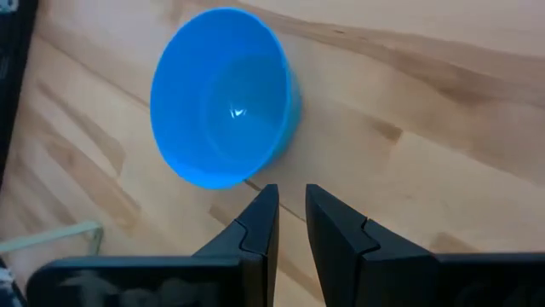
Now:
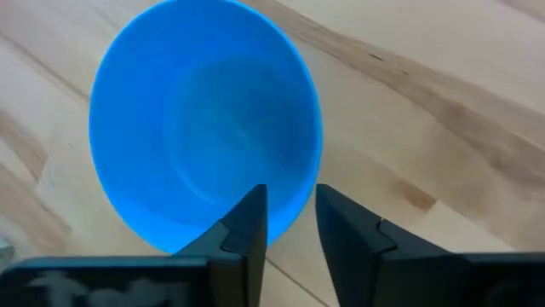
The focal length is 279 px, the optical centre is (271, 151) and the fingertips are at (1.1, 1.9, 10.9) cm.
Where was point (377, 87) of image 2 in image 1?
[343, 53]
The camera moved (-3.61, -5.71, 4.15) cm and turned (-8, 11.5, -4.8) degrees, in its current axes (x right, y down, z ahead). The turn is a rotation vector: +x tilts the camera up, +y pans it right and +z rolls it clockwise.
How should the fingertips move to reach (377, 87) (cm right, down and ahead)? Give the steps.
In image 1: (343, 53)
Lens distortion: small
Corrected for the turn = (343, 53) rotated by (8, -11.5, 4.8) degrees = (298, 15)
Disparity in x = 298 - 377 = -79 px
Pixels from centre = 298 - 271 = 27 px
Depth = (focal length × move right - pixels from centre × move ahead) / disparity = (279 × (-3.61) - 27 × 4.15) / (-79) = (-1007.19 - 112.05) / (-79) = -1119.24 / (-79) = 14.2 cm
Right of the camera = (x - centre x) × depth / focal length = (377 - 271) × 14.2 / 279 = 5.4 cm
Down from the camera = (y - centre y) × depth / focal length = (87 - 151) × 14.2 / 279 = -3.3 cm
Offset = (right, down, depth) - fingertips = (5.4, -3.3, 14.2) - (1.1, 1.9, 10.9) = (4.3, -5.2, 3.3) cm
Between the fingers? no
